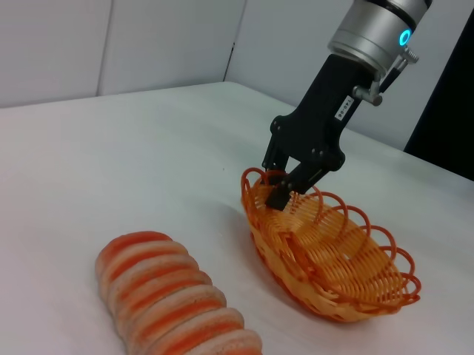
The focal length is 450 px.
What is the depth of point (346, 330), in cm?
32.1
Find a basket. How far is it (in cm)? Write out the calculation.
Position in the image: (333, 251)
Opposite edges: (241, 186), (398, 310)
Size in pixels = √((398 - 241)² + (310 - 186)²) = 200 px
Actual size ≈ 16.0 cm
Distance from the camera = focal length · actual size / size in pixels = 450 · 16.0 / 200 = 36.0 cm
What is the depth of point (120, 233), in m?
0.34
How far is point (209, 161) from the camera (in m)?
0.52
